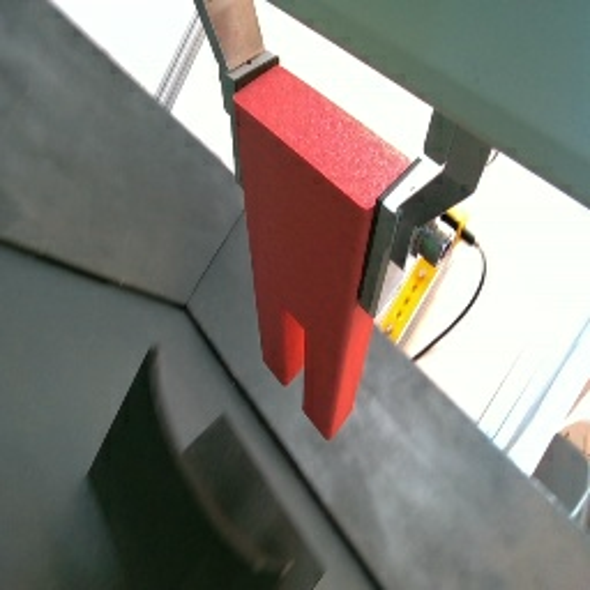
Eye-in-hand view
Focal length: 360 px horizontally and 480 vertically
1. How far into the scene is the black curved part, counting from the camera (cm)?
approximately 17.4 cm
